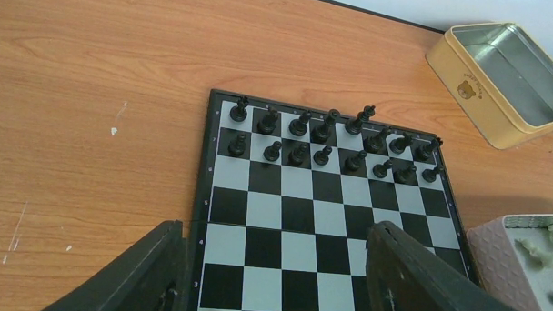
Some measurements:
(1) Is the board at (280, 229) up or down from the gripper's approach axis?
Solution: down
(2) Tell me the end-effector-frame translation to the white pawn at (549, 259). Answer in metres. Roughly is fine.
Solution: 0.31 right / 0.24 down / 0.22 forward
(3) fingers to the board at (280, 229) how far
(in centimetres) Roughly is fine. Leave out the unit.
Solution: 22
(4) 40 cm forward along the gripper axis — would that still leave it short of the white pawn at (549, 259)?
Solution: No
